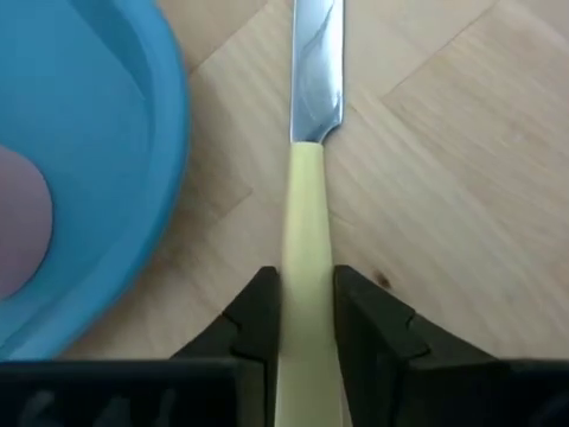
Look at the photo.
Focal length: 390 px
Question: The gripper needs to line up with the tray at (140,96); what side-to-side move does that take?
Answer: Left: 51 millimetres.

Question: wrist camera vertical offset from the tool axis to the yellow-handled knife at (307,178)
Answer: Up: 30 millimetres.

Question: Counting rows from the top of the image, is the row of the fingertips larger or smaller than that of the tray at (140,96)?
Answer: Larger.

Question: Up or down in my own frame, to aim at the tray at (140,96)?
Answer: Up.

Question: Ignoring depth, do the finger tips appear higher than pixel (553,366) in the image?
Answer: Yes.

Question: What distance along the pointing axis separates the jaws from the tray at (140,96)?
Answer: 35 millimetres.

